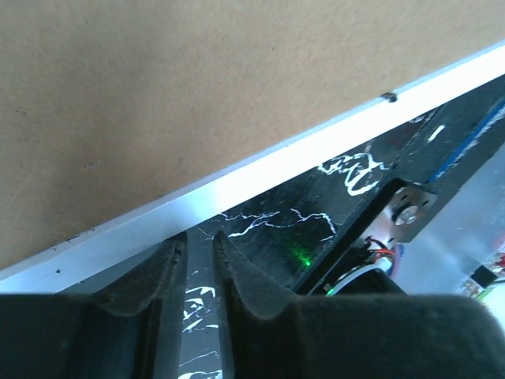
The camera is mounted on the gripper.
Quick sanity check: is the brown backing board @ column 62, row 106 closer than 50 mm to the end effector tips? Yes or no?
No.

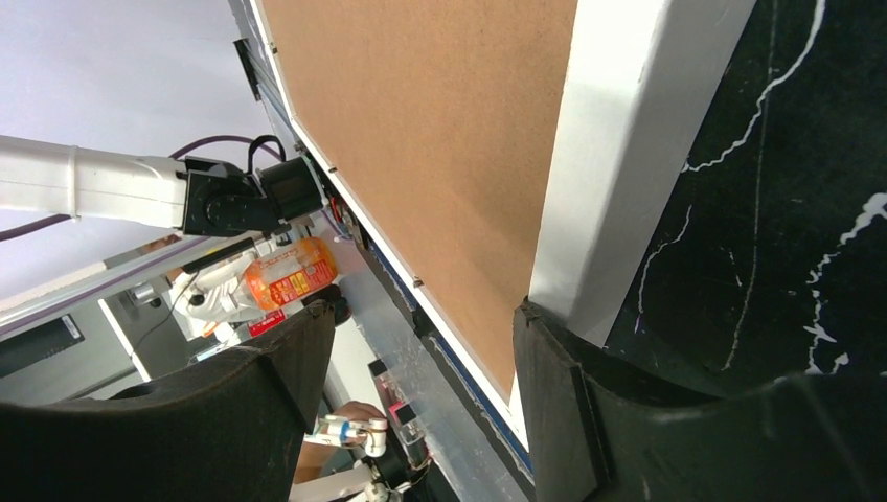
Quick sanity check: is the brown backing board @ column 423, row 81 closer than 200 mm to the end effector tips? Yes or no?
Yes.

